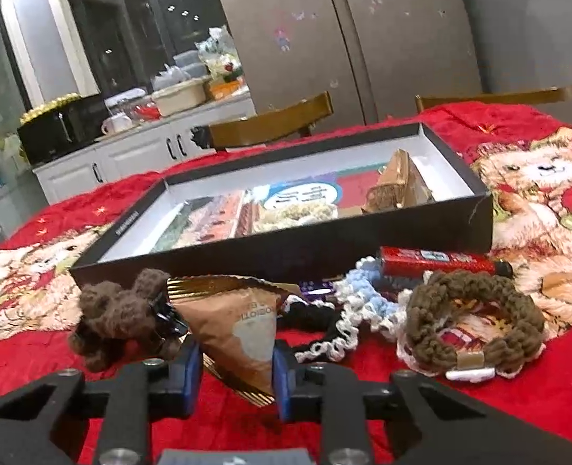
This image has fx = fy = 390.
Depth-wise, which is further back, pixel column 386, row 341 or pixel column 18, row 144? Reply in plain English.
Between pixel column 386, row 341 and pixel column 18, row 144, the more distant from the lens is pixel column 18, row 144.
Depth-wise, which is further back, pixel column 191, row 185 or pixel column 336, row 324? Reply in plain English.
Between pixel column 191, row 185 and pixel column 336, row 324, the more distant from the lens is pixel column 191, row 185.
Depth-wise, which is further back, pixel column 504, row 79 or pixel column 521, row 313? Reply in plain English.
Between pixel column 504, row 79 and pixel column 521, row 313, the more distant from the lens is pixel column 504, row 79.
Estimate how far from the lens pixel column 254, row 69 is. Reply in plain English.
The camera's distance to pixel column 254, row 69 comes out to 138.7 cm.
Estimate the real-world distance between pixel column 521, row 313 and pixel column 191, row 185. Reply in plain English.
The distance from pixel column 521, row 313 to pixel column 191, row 185 is 39.9 cm.
